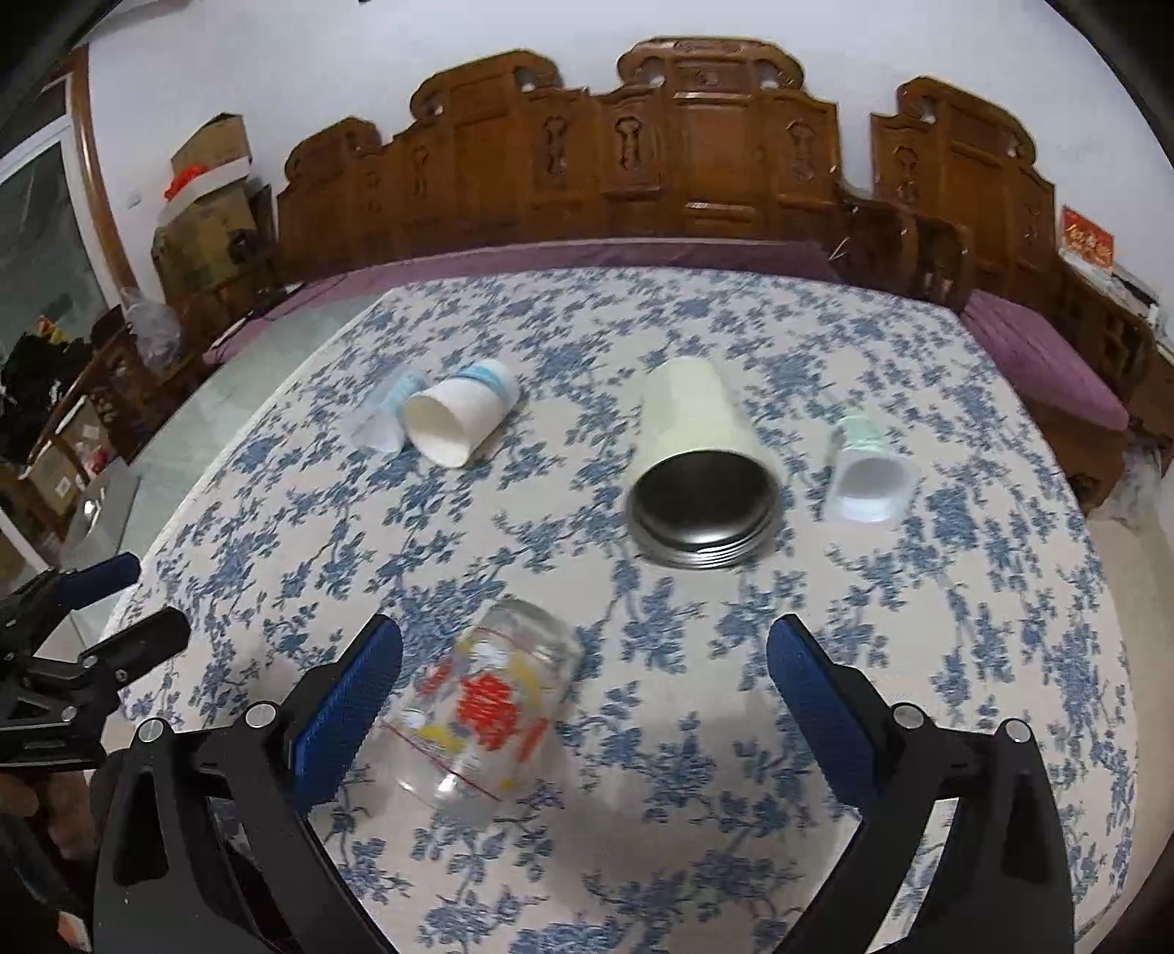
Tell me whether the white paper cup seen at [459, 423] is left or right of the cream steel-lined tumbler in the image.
left
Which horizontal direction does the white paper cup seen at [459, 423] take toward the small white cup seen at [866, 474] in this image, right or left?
right
